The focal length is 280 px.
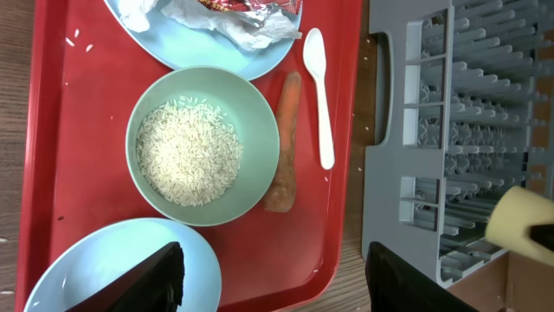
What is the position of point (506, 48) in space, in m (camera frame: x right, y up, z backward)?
(0.344, 0.163, -0.416)

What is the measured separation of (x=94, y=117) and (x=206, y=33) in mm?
115

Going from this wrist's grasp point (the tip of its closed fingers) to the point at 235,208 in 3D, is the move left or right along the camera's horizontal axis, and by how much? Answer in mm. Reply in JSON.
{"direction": "left", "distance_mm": 34}

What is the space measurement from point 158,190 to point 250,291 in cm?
15.3

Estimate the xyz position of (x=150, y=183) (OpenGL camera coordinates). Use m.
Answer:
(-0.097, -0.020, -0.214)

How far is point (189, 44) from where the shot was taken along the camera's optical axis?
23.9 cm

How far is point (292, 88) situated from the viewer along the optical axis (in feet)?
0.941

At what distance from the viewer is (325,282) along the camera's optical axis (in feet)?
1.110

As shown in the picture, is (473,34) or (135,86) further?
(473,34)

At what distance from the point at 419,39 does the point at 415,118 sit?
0.309 ft

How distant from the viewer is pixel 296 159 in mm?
317

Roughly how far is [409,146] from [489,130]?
1.137 feet

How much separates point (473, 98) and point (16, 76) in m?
0.665

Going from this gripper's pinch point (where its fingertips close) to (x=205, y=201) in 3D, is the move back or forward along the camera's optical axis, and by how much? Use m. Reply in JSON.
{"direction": "forward", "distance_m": 0.145}

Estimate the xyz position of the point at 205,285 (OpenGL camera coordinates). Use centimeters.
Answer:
(-5.9, -10.5, -22.9)

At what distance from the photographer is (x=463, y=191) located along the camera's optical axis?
0.525 meters

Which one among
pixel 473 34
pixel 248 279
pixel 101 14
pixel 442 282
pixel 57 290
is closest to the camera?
pixel 57 290

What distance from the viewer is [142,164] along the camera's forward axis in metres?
0.212

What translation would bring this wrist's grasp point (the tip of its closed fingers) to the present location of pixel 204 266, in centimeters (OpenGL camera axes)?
(-5.8, -5.5, -13.2)

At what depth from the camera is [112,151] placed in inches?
8.47

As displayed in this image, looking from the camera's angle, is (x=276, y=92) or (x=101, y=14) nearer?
(x=101, y=14)

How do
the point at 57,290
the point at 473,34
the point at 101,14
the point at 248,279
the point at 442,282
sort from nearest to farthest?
the point at 57,290 < the point at 101,14 < the point at 248,279 < the point at 442,282 < the point at 473,34

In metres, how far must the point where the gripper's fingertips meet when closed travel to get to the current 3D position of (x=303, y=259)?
0.257

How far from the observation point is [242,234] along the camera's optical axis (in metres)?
0.284

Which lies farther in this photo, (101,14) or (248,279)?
(248,279)

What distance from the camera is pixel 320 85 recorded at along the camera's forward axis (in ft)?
1.041

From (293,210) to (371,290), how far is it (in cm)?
23.0
